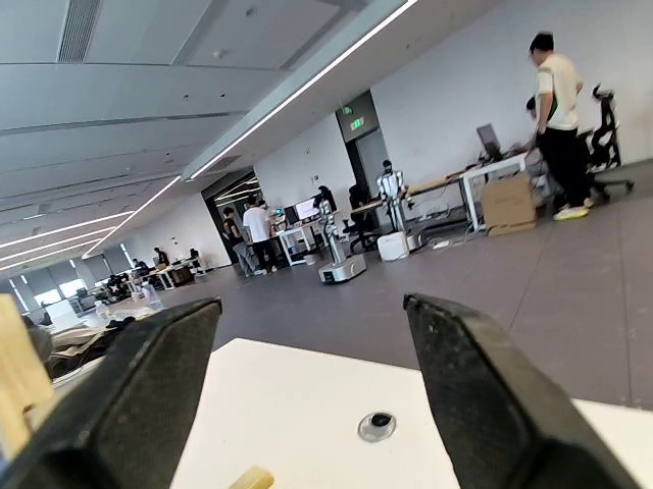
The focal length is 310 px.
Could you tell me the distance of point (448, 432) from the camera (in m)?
0.08

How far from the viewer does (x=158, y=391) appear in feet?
0.21

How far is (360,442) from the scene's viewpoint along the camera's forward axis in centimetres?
39.7

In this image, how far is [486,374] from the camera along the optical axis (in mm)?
60

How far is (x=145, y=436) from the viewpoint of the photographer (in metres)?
0.06

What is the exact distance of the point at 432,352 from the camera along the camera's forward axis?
0.267 ft

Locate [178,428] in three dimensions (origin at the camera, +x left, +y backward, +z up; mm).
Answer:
(33, -72, -36)

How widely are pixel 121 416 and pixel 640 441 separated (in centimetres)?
41.6

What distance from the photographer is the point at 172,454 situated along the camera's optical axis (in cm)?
6.9

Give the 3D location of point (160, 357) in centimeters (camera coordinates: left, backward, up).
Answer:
(3.4, -6.6, -1.8)

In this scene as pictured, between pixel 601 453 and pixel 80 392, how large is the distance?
0.293 feet

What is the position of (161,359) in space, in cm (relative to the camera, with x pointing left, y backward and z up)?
(3.4, -6.7, -1.9)

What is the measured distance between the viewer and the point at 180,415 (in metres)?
0.07

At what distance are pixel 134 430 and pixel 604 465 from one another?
0.263ft

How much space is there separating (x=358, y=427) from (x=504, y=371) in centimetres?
41.0

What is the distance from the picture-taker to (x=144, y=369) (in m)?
0.06
